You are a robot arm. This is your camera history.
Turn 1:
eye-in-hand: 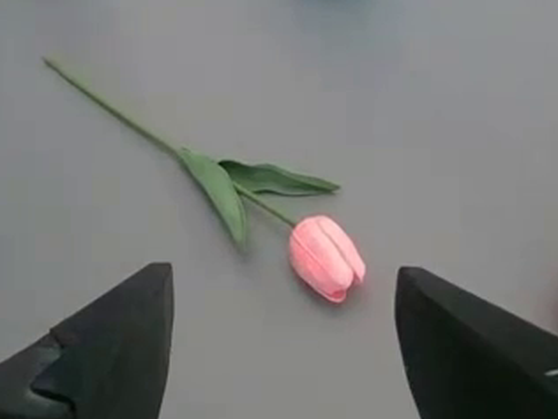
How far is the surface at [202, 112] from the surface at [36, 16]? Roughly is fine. About 0.22 m
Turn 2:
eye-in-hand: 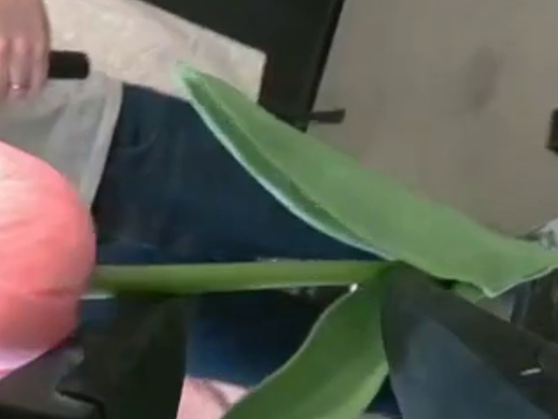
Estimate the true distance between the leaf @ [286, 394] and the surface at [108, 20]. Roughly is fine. About 1.92 m
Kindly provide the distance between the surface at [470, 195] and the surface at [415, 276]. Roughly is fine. About 1.48 m
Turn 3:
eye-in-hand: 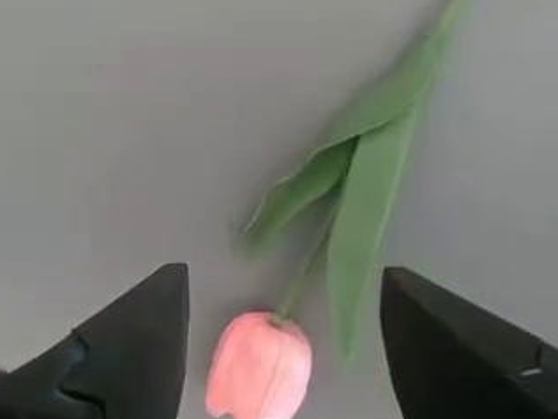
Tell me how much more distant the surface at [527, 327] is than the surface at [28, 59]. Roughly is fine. About 0.04 m
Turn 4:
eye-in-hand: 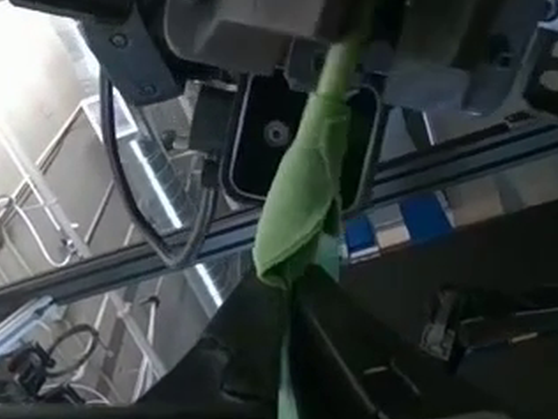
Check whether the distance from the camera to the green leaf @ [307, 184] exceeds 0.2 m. No
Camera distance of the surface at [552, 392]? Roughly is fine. About 2.21 m
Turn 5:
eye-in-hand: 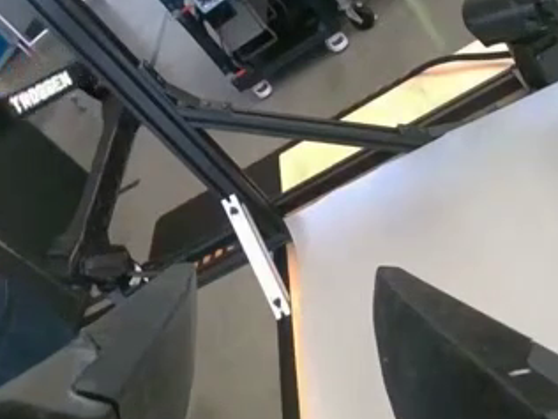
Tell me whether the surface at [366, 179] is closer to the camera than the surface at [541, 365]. No
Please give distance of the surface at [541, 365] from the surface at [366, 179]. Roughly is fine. About 0.65 m
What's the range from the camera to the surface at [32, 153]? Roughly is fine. About 2.87 m
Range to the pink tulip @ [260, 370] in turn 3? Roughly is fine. About 0.21 m
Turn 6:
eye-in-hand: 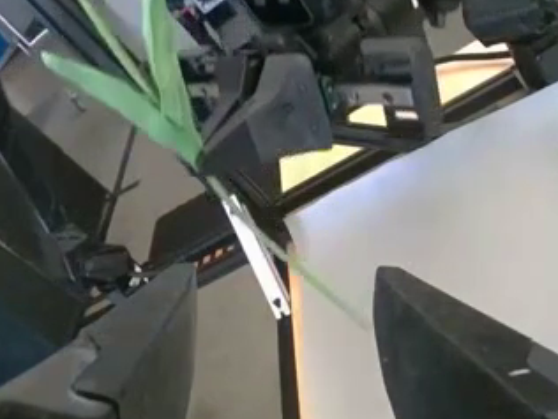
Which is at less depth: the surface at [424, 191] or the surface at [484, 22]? The surface at [484, 22]
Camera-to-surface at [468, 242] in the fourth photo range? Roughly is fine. About 3.00 m
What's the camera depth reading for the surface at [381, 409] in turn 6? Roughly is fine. About 0.52 m
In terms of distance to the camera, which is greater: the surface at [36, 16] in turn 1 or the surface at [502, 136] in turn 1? The surface at [36, 16] in turn 1
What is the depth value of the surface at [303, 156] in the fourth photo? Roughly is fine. About 0.10 m
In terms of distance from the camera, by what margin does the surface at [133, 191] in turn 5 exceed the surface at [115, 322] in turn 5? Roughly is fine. About 2.98 m
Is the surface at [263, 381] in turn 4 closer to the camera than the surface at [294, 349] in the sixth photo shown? Yes
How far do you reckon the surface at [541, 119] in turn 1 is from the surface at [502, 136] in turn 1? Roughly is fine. About 0.03 m
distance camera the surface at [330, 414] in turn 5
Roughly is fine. About 0.54 m
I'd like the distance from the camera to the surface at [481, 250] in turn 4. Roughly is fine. About 2.91 m
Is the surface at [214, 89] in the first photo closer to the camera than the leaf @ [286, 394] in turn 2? No
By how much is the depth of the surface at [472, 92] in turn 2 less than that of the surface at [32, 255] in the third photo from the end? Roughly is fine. 1.52 m
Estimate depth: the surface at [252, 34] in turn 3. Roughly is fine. About 0.18 m
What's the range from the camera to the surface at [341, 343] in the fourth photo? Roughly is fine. About 0.08 m
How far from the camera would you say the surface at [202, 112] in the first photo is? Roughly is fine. About 0.41 m
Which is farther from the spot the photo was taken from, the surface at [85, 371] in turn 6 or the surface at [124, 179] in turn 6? The surface at [124, 179] in turn 6
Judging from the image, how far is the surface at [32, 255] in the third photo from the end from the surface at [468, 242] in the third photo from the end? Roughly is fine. About 2.37 m
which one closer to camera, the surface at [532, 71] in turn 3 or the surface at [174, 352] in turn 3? The surface at [174, 352] in turn 3
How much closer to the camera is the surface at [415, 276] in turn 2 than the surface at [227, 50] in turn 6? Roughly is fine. 0.26 m
